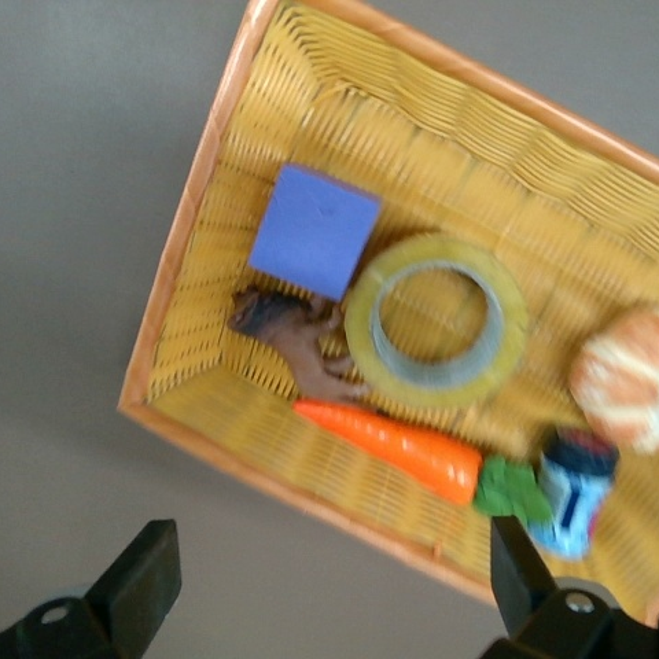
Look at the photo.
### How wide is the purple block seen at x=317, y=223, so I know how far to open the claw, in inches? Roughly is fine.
Just about 2in.

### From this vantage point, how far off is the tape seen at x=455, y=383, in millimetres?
Roughly 345mm.

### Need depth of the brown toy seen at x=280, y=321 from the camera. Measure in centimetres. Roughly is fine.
Looks like 35cm.

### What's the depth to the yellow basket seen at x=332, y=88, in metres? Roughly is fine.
Roughly 0.33m from the viewpoint.

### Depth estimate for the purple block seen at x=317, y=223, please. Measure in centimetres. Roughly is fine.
Approximately 30cm.

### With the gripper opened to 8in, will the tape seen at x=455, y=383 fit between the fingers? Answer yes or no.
Yes.

